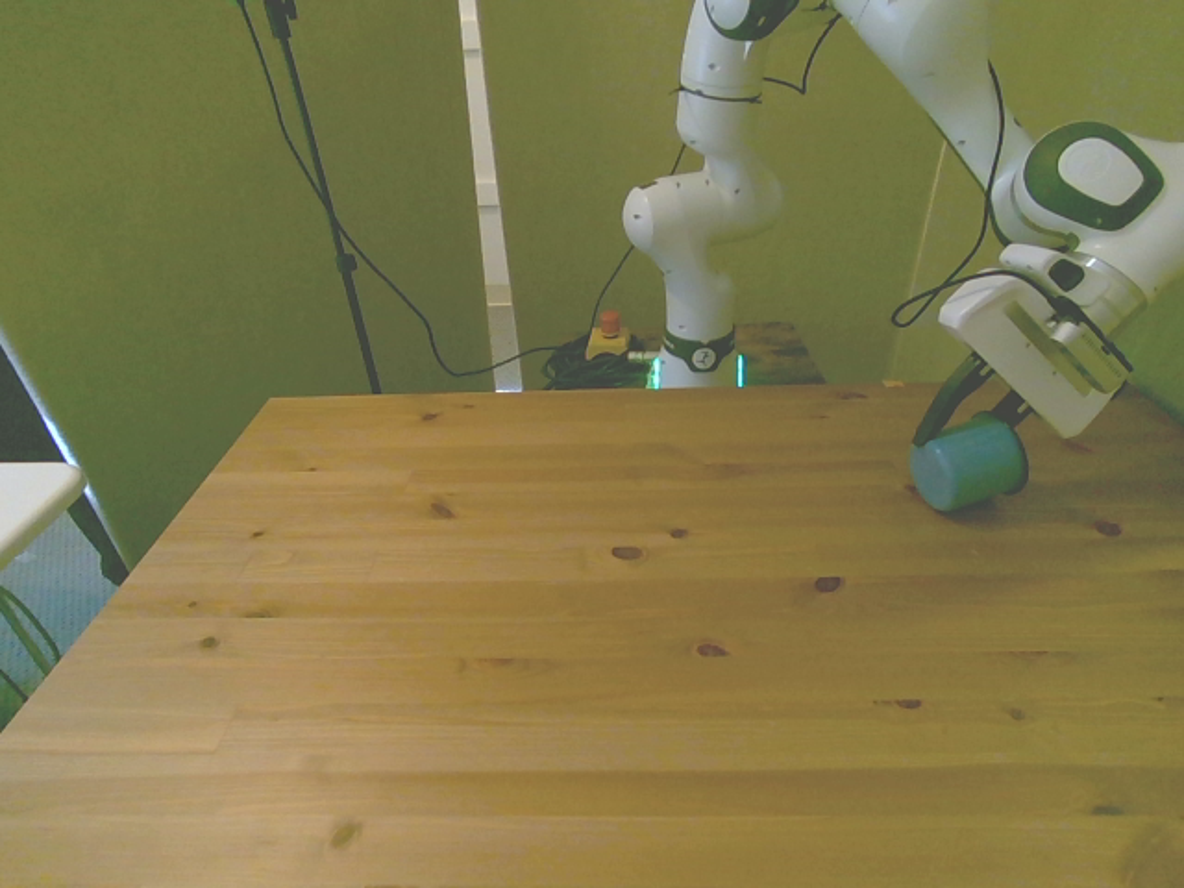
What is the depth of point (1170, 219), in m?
0.633
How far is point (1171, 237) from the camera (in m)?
0.634
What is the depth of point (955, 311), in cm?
67.6
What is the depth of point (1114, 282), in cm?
64.7
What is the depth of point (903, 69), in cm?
74.0
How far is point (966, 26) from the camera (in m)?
0.703
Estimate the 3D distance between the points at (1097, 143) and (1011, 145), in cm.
14.2
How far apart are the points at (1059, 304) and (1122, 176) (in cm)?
11.6
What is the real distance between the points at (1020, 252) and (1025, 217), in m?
0.061
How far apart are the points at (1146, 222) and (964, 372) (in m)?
0.190
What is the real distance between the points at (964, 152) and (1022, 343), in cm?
24.8
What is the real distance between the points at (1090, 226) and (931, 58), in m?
0.227
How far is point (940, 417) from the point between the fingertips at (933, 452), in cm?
4.4
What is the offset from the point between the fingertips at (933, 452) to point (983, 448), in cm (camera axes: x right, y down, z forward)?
4.6, -0.4, -0.9
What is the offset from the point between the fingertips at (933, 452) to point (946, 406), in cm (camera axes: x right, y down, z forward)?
-0.2, -4.5, -3.1
